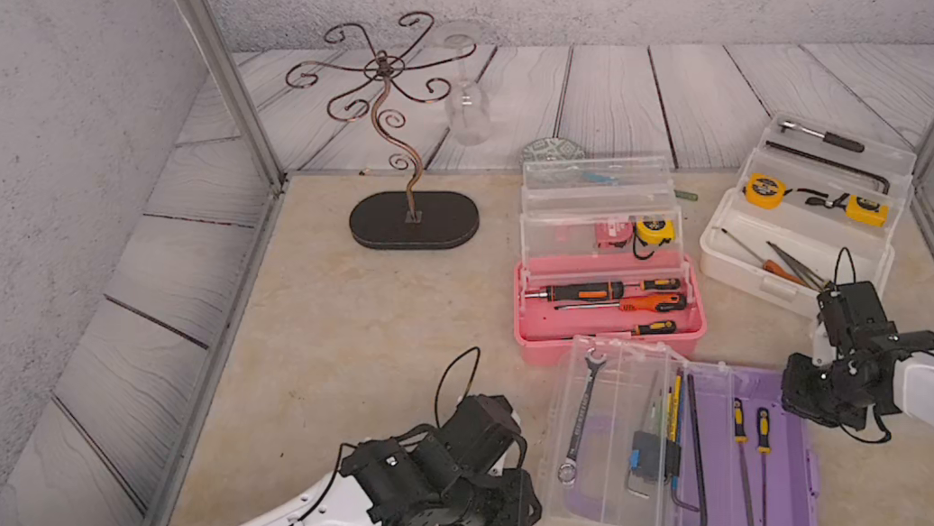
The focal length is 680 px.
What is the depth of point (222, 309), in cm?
110.1
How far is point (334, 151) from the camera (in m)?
1.24
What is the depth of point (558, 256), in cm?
103.1
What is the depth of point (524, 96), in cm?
115.4
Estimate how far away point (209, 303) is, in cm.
105.4
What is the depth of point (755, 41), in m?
1.07
